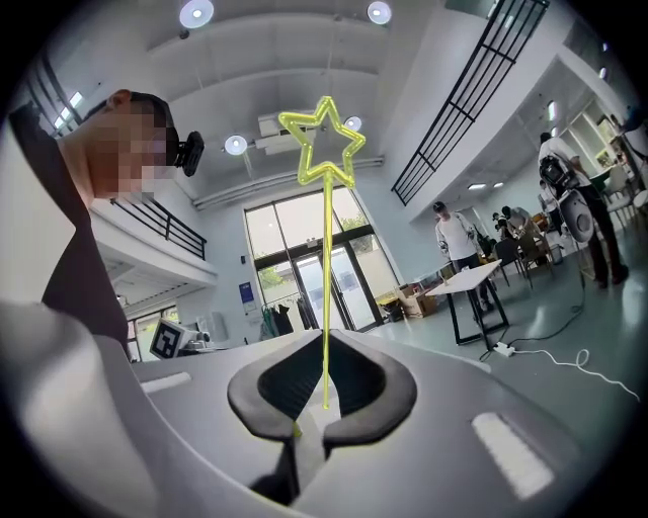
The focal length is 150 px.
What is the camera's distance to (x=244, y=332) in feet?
9.540

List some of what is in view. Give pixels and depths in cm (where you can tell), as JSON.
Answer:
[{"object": "star", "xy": [325, 141], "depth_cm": 423.6}, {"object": "stick", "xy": [327, 253]}]

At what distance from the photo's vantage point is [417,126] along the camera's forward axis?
281.1cm

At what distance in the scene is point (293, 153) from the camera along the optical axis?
13.693 ft

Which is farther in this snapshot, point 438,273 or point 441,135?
point 438,273

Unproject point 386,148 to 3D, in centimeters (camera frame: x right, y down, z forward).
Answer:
(189.4, -342.5, 414.2)

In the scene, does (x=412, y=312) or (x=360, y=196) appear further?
(x=360, y=196)

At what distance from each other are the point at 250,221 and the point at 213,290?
212.4 cm

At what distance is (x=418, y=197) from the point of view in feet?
11.868

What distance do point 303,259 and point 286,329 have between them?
172.8 centimetres

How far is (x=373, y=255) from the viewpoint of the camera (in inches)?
163.50

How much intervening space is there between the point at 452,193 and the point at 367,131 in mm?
3369

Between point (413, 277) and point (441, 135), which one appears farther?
point (413, 277)

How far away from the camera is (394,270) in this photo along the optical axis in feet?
12.912

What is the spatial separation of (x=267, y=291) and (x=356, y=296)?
2.192 metres

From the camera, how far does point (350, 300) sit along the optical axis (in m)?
3.679

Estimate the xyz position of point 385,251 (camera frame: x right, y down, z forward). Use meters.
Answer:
(1.614, -0.105, 4.090)

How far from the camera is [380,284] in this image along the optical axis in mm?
3895
